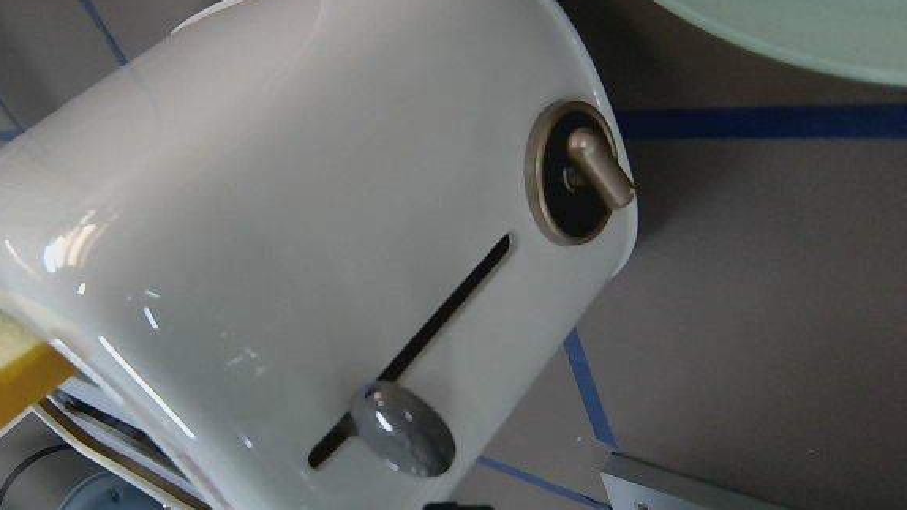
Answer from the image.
Comparing the knob at (590, 174) and the silver lever at (402, 430), the more distant object is the knob.
Taking depth into account, the silver lever at (402, 430) and the knob at (590, 174) are four inches apart.
